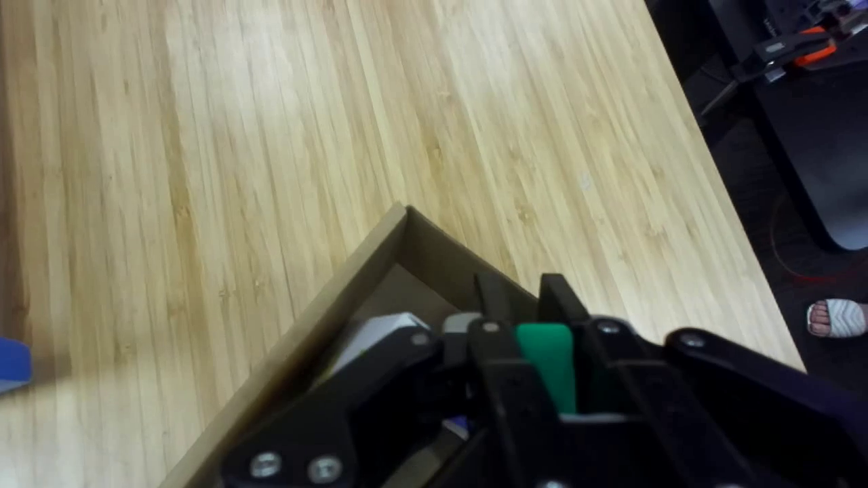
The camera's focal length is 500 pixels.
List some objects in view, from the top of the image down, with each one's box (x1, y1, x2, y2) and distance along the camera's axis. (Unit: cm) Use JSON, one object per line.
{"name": "orange and black clamp", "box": [730, 27, 835, 83], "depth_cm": 43.6}
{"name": "cardboard box", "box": [161, 205, 536, 488], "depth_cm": 24.4}
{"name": "white striped sandal", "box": [806, 299, 868, 338], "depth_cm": 123.1}

